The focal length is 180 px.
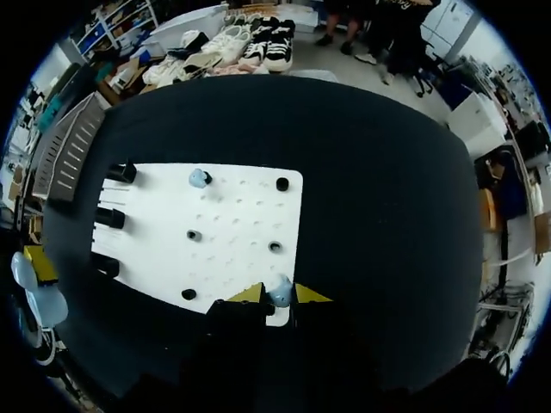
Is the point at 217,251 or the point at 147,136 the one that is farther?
the point at 147,136

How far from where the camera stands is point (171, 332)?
154mm

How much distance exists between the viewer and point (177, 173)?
0.18 meters

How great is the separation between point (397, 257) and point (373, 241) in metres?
0.04

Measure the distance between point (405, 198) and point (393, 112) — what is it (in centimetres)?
15.3

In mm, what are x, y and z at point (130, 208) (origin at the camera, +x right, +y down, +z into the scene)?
(-190, -9, 174)

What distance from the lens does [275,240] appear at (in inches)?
6.68

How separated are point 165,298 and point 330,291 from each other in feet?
0.58

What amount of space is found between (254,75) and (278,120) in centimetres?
11.6

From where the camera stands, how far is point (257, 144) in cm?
19.7

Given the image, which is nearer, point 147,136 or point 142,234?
point 142,234

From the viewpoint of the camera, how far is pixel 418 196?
18.8 cm

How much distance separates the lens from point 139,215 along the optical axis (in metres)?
0.17

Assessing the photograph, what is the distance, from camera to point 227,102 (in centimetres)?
21.2

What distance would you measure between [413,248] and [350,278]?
0.09m

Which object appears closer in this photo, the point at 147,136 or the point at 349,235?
the point at 349,235

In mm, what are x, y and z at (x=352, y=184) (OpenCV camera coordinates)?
(81, -35, 189)

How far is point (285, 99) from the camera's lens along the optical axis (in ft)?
0.70

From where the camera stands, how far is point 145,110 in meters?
0.22

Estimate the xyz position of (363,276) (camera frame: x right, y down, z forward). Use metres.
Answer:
(0.089, 0.064, 0.169)

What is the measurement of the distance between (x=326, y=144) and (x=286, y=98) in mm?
93
